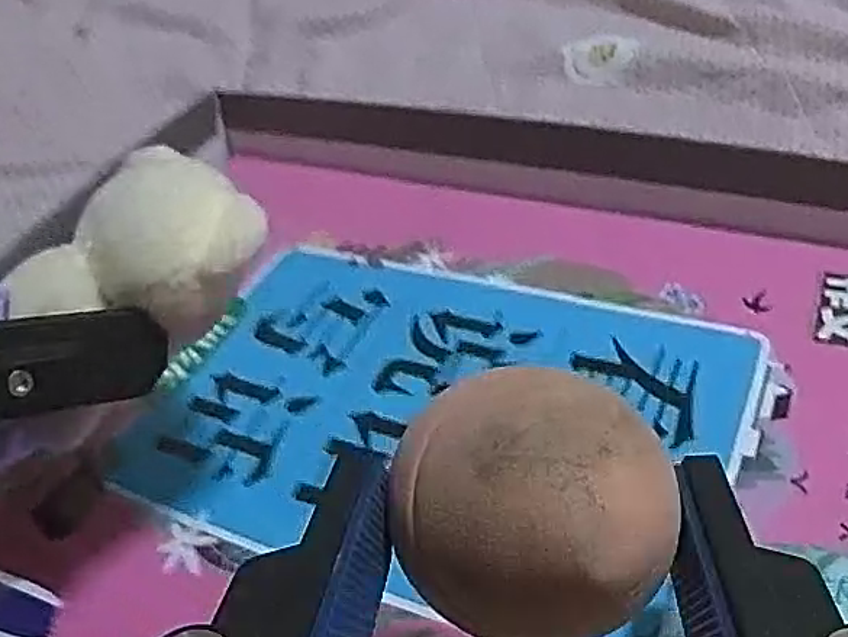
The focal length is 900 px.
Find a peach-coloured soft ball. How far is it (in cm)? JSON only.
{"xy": [531, 486], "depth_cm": 10.0}
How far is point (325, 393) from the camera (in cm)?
24.7
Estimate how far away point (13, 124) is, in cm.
37.9
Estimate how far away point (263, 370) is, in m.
0.26
